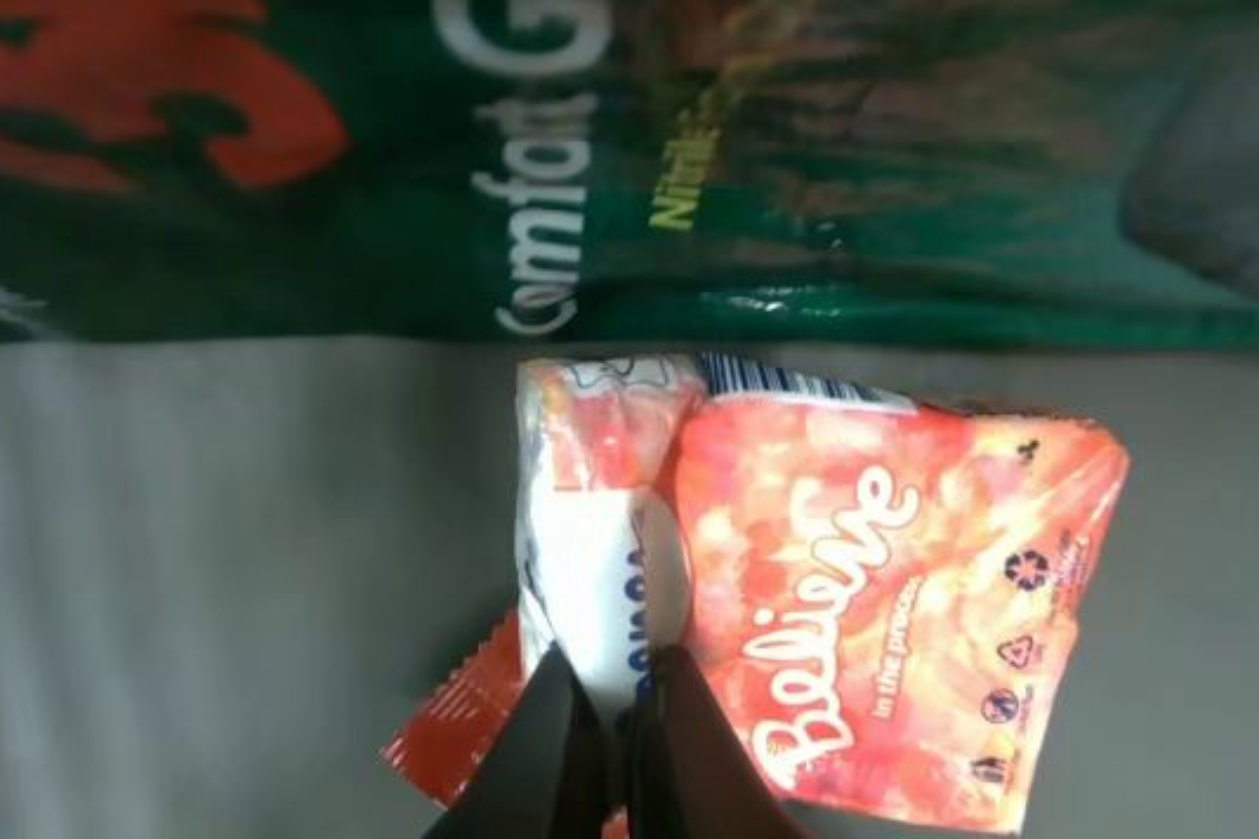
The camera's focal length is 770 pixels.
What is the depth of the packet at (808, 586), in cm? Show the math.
Physical span: about 6.6 cm
Edges: (518, 536), (1076, 634)
Span in pixels = sqrt((1076 - 518)^2 + (634 - 536)^2) = 567 px
Distance = focal length * physical span / span in pixels = 770 * 6.6 / 567 = 9.0 cm
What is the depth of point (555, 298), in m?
0.090
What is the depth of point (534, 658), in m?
0.087
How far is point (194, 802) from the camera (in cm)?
11.2
